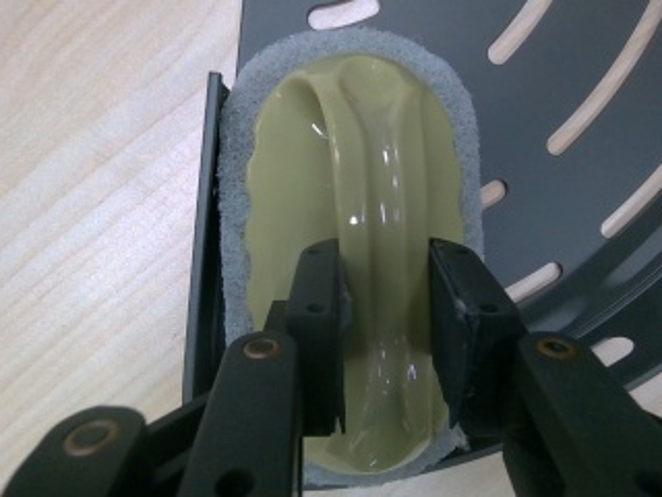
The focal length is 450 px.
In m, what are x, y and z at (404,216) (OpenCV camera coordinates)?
(0.016, -0.007, 0.096)

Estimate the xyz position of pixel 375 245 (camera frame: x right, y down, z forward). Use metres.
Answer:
(0.010, -0.001, 0.096)

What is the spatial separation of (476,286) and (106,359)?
0.147 m

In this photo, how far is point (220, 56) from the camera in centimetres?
15.5

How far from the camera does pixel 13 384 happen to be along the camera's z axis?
0.171 metres

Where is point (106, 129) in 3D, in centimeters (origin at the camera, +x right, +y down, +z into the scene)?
(-7.8, -4.1, 15.7)

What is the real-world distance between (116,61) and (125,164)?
3.5 cm

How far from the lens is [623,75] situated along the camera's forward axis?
16.5 centimetres

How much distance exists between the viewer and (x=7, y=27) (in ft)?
0.491

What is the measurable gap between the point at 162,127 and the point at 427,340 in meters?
0.117

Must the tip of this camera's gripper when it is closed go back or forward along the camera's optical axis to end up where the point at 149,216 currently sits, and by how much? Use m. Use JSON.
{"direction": "forward", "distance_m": 0.050}

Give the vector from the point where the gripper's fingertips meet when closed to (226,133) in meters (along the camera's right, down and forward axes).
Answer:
(-0.044, -0.043, 0.025)

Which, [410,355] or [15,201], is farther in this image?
[15,201]

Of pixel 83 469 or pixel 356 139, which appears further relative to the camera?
pixel 356 139

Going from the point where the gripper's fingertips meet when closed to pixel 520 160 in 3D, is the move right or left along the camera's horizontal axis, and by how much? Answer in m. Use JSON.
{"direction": "right", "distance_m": 0.059}

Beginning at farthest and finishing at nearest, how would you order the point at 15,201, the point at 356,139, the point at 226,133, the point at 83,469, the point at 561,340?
1. the point at 15,201
2. the point at 226,133
3. the point at 356,139
4. the point at 561,340
5. the point at 83,469

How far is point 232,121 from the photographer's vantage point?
137 millimetres

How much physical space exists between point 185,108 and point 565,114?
0.140 meters

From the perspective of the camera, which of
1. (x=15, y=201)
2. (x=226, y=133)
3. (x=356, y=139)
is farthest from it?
(x=15, y=201)

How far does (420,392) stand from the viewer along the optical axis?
0.101 m

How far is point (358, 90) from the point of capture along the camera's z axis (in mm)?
97

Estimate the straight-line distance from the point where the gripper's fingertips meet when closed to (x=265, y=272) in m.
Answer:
0.033

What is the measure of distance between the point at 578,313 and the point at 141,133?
0.180 meters

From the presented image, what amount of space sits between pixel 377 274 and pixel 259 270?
43 mm

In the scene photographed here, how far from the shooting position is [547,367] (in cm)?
6.6

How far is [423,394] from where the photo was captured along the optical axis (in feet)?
0.332

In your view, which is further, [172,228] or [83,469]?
[172,228]
